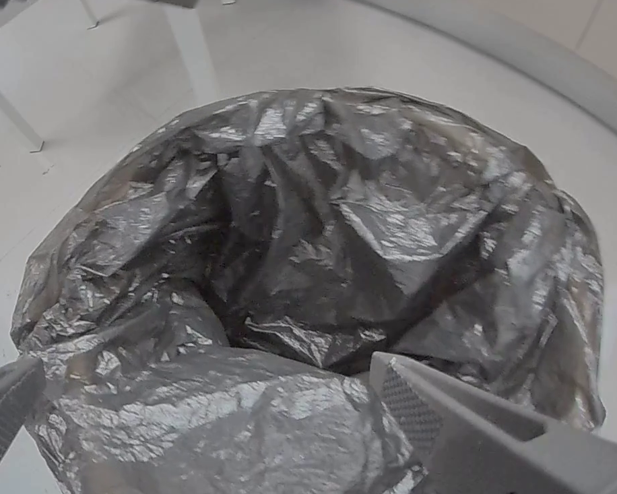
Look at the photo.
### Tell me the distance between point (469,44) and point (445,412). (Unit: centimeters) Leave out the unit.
67.4

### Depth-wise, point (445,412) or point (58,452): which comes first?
point (445,412)

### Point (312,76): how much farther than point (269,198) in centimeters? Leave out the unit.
35.2

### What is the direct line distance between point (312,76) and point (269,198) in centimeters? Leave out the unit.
43.0

